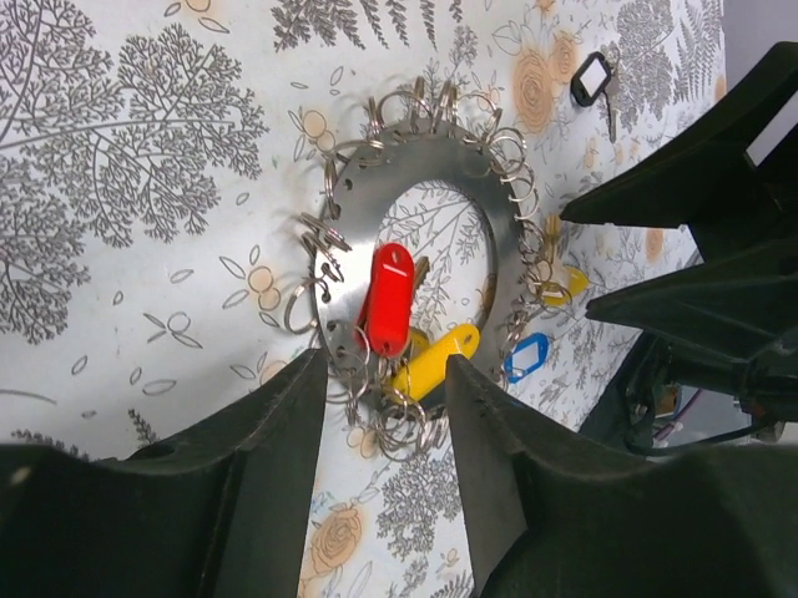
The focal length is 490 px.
To bring the red-tagged key at (392, 268) horizontally closer to the black-framed tag at (591, 80), is moving it rightward in the image the wrong way?
1) no 2) yes
1)

If the black-framed tag at (591, 80) were perfectly sharp in this shot, would any blur on the red-tagged key at (392, 268) come from it being behind the focus or in front of the focus?
1) behind the focus 2) in front of the focus
2)

Suppose the black-framed tag at (591, 80) is moved to where the yellow-tagged key at (422, 374) now sits. Which way does it go in the image, right or left?
1) left 2) right
1)

Someone says the black-framed tag at (591, 80) is nearer to the camera than the red-tagged key at (392, 268). Are they right?
1) yes 2) no
2)

